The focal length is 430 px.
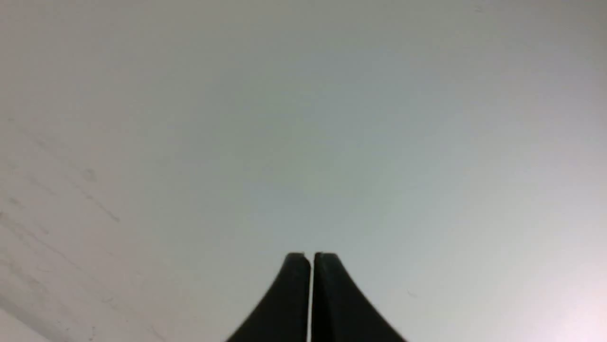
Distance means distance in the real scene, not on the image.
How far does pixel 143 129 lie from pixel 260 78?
0.197 metres

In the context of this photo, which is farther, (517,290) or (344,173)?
(517,290)

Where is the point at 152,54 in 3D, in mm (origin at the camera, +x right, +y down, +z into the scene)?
(-227, -182, 641)

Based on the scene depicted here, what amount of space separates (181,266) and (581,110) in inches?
29.12

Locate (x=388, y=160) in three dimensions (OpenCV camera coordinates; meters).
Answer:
(0.143, -0.028, 0.740)

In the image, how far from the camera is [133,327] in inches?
28.52

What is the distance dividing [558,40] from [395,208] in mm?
395

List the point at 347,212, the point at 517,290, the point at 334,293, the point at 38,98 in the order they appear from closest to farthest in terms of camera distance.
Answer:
the point at 334,293, the point at 38,98, the point at 347,212, the point at 517,290

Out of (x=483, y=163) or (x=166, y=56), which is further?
(x=483, y=163)

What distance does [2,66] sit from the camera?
612 millimetres

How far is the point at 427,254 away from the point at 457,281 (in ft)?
0.273

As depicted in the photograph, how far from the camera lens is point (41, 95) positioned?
0.628 m

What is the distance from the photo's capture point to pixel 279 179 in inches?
28.06

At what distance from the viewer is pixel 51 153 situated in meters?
0.644

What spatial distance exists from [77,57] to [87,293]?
372mm

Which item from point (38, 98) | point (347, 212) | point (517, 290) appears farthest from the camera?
point (517, 290)

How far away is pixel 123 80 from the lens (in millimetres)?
641

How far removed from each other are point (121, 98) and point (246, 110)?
7.31 inches

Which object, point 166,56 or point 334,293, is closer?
point 334,293

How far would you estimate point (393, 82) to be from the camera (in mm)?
715

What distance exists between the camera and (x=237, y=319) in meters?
0.748

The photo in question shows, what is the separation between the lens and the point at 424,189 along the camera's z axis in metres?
0.760

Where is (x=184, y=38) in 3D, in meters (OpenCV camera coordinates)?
(-0.182, -0.207, 0.645)
